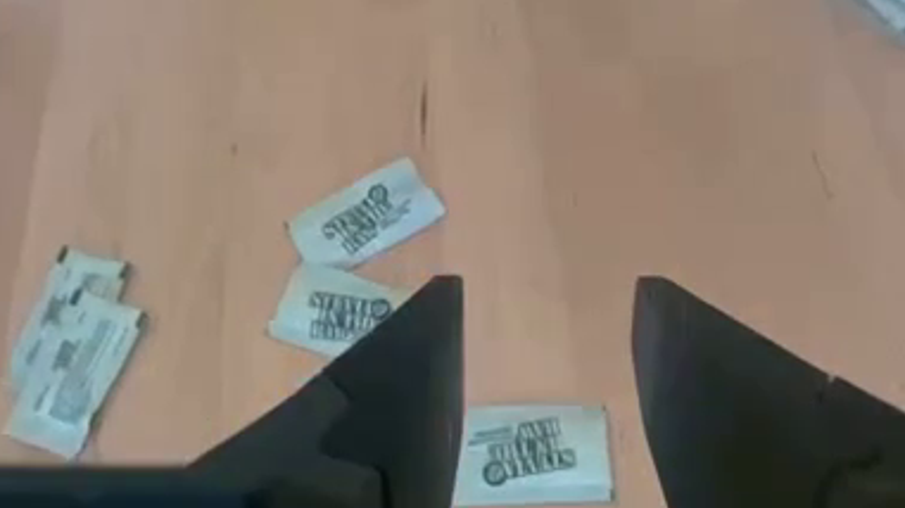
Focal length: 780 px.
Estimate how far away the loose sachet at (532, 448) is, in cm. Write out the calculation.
Physical size ≈ 3.5 cm
Endpoints: (531, 403), (534, 503)
Size in pixels = √((534 − 531)² + (503 − 403)²) = 100 px
Distance = focal length × physical size ÷ size in pixels = 780 × 3.5 ÷ 100 = 27.3 cm
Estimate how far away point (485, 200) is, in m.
0.334
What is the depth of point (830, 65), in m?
0.349
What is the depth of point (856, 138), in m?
0.332
